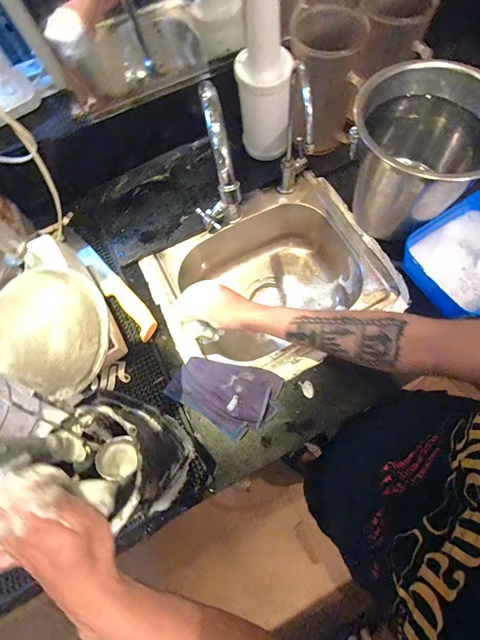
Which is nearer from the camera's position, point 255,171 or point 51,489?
point 51,489

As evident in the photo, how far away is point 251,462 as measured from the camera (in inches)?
20.04

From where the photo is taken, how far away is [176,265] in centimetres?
62.8

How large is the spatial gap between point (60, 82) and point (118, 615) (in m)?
0.73

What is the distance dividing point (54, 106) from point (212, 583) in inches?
57.43

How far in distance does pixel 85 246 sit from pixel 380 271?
1.820 ft

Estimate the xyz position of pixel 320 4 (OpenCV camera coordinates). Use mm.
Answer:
(135, -528, 519)

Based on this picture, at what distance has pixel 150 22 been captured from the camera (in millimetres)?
890

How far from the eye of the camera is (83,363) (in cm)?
31.9

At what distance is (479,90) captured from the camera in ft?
1.44

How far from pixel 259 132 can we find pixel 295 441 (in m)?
0.55

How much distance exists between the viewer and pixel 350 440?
0.55 m

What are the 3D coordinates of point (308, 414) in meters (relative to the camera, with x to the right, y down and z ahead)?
(0.110, 0.147, 0.525)

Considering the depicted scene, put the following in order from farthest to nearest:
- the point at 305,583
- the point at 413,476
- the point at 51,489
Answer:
1. the point at 305,583
2. the point at 413,476
3. the point at 51,489

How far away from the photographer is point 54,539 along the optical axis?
0.29 m

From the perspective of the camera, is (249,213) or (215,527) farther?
(215,527)

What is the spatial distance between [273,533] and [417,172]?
1376 millimetres

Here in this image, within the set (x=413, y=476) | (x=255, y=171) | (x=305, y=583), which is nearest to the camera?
(x=413, y=476)

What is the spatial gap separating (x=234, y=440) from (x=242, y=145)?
0.57 meters

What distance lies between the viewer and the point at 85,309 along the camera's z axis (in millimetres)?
315

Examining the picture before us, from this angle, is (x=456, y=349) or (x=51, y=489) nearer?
(x=51, y=489)

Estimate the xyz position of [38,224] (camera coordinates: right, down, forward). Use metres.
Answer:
(-0.408, -0.197, 0.692)

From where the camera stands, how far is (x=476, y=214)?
0.56 m
